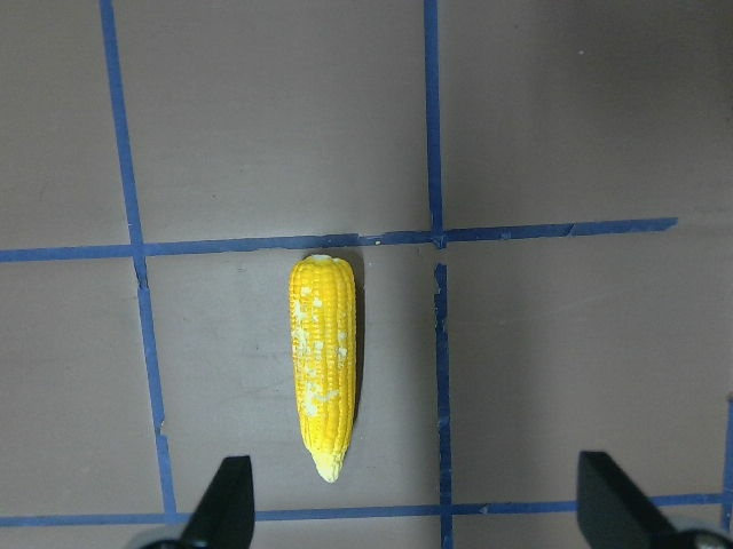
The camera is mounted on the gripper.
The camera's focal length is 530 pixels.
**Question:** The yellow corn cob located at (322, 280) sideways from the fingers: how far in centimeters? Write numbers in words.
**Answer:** Left five centimetres.

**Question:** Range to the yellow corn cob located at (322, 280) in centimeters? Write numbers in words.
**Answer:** Thirty-eight centimetres.

